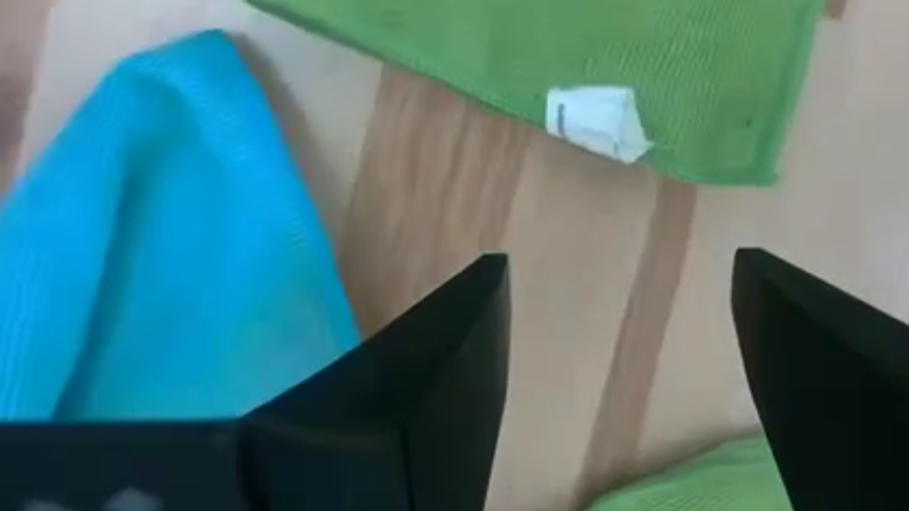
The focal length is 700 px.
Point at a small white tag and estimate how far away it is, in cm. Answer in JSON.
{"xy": [594, 120], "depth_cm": 18.3}
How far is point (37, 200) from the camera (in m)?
0.170
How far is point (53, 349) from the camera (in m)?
0.172
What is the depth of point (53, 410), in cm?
17.3
